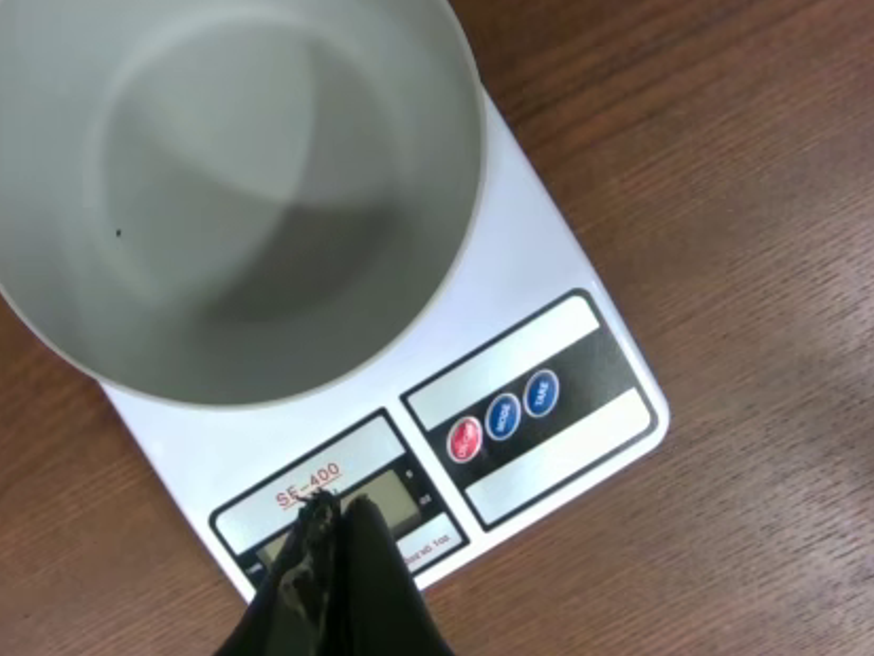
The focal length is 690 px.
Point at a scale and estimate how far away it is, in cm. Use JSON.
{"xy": [506, 405], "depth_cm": 22.2}
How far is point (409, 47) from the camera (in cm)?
17.1
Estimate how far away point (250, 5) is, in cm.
19.1
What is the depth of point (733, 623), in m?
0.245
